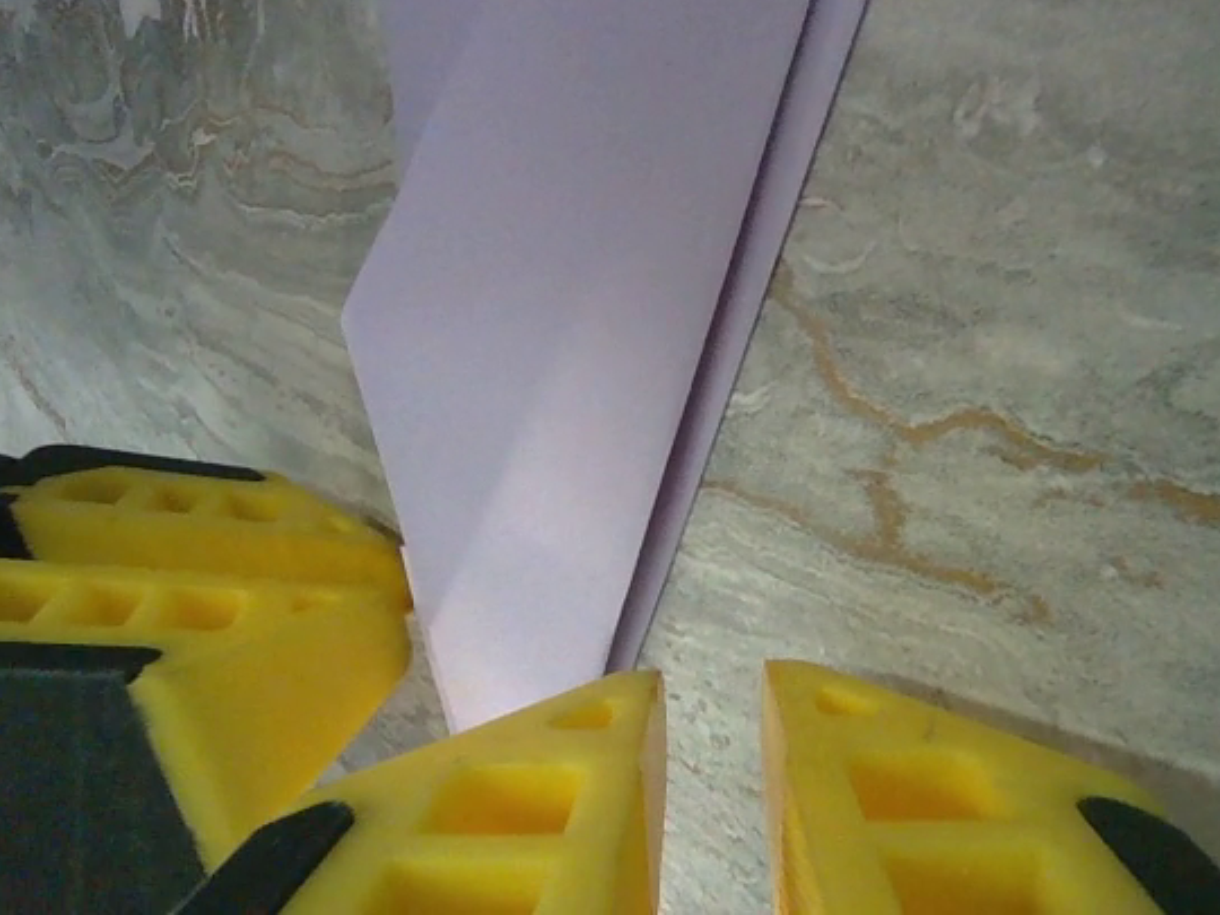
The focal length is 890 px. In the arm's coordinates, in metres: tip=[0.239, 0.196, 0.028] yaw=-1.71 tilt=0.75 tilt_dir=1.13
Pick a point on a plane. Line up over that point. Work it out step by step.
Plane: pixel (590, 170)
Where the gripper would land: (801, 648)
Gap right in the image ≈ -0.030 m
Gap up in the image ≈ 0.056 m
Image right, in the arm's axes = (cos(yaw), sin(yaw)) = (cos(-1.71), sin(-1.71)) = (-0.139, -0.990)
Image up, in the arm's axes = (-sin(yaw), cos(yaw)) = (0.990, -0.139)
Move = gap right * image right + gap up * image up = -0.030 * (-0.139, -0.990) + 0.056 * (0.990, -0.139) = (0.060, 0.022) m
Target = tip + move = (0.239, 0.196) + (0.060, 0.022) = (0.299, 0.218) m
Distance to move = sqrt(0.060^2 + 0.022^2) = 0.064 m
Lined up to begin with (within 0.02 m)? 0.064 >= 0.02, so no
